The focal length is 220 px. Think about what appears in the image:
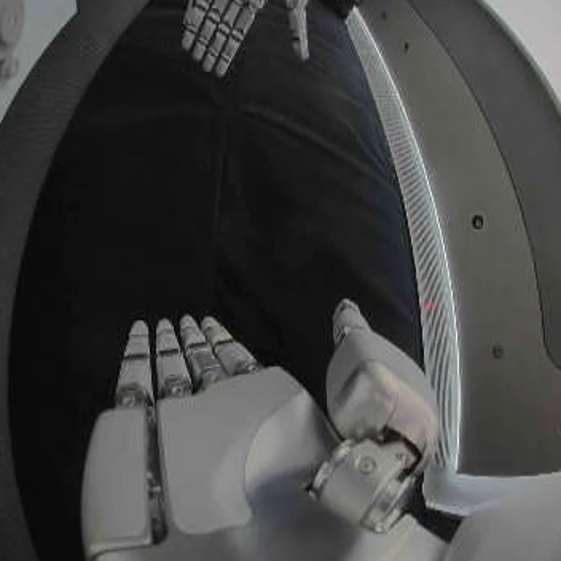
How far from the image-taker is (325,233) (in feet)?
2.926

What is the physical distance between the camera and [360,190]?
1070mm

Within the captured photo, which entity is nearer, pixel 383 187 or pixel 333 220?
pixel 333 220

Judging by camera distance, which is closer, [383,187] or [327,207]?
[327,207]

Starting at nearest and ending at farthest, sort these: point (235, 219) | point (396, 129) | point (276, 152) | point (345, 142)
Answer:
point (235, 219) < point (276, 152) < point (345, 142) < point (396, 129)

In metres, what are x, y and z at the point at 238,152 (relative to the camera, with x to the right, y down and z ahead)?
(-0.158, -0.389, 0.736)

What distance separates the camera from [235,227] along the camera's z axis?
695 millimetres

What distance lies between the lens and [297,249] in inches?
31.79

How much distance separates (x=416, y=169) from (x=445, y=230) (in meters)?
0.400

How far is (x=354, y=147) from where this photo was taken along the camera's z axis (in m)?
1.072

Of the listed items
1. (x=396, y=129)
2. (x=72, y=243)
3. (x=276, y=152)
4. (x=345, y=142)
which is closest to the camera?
(x=72, y=243)

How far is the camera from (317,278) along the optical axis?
2.738 feet

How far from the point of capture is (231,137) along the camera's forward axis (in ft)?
2.396

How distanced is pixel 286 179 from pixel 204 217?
0.371 m

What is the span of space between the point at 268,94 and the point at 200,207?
60.8cm

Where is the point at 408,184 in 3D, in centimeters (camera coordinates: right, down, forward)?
(90.1, -50.6, 127.0)

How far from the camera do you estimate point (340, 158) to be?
3.386 feet

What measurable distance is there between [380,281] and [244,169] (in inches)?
30.61

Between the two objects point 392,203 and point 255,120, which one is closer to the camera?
point 255,120

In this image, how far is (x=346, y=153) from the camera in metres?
1.066

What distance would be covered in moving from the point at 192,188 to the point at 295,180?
0.435 meters

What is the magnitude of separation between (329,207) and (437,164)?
40.05 inches

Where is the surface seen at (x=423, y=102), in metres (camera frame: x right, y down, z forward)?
(1.156, -1.066, 1.226)
